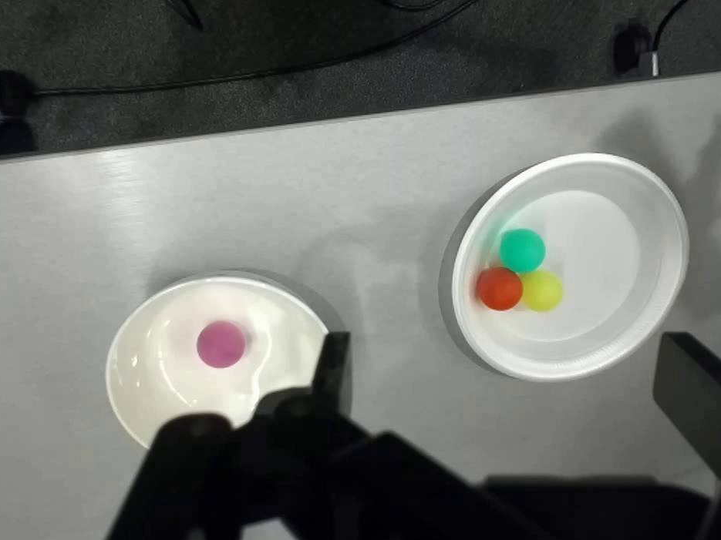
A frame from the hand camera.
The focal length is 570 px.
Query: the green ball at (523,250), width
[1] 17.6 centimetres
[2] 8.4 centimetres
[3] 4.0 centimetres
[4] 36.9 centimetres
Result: [3] 4.0 centimetres
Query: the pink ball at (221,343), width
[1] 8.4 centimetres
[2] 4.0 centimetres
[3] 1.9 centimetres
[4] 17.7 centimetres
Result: [2] 4.0 centimetres
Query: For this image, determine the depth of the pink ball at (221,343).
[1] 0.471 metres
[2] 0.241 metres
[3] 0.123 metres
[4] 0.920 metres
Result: [1] 0.471 metres
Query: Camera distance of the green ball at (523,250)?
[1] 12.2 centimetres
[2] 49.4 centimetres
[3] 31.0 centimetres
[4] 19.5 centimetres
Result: [2] 49.4 centimetres
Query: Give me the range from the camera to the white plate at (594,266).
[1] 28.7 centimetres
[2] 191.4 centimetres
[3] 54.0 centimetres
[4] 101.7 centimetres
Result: [3] 54.0 centimetres
